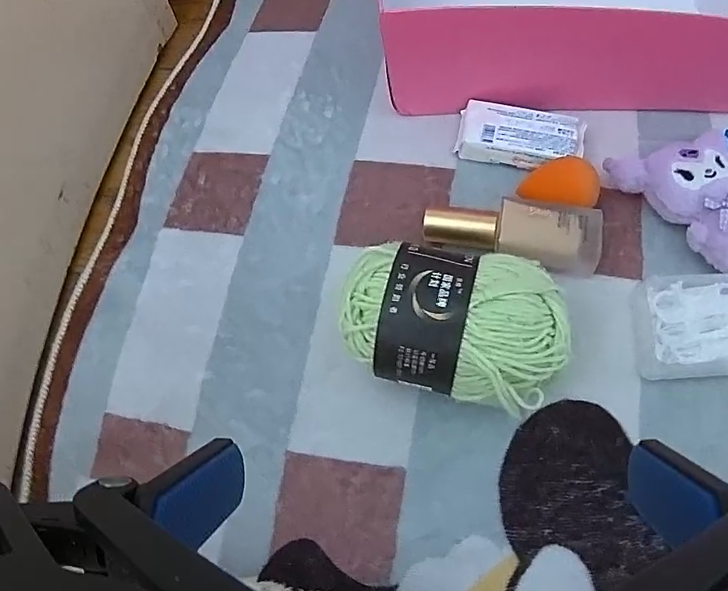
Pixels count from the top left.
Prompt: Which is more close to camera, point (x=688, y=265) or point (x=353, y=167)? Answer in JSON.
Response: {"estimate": "point (x=688, y=265)"}

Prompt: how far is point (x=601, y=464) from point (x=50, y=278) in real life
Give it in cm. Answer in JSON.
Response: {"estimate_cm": 39.4}

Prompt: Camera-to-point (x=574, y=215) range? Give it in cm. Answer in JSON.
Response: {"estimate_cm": 35.2}

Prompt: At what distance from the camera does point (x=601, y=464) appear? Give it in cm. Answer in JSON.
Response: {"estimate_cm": 32.2}

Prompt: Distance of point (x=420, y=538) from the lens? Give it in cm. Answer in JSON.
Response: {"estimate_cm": 32.0}

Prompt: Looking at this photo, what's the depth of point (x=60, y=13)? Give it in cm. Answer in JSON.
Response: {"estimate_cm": 36.1}

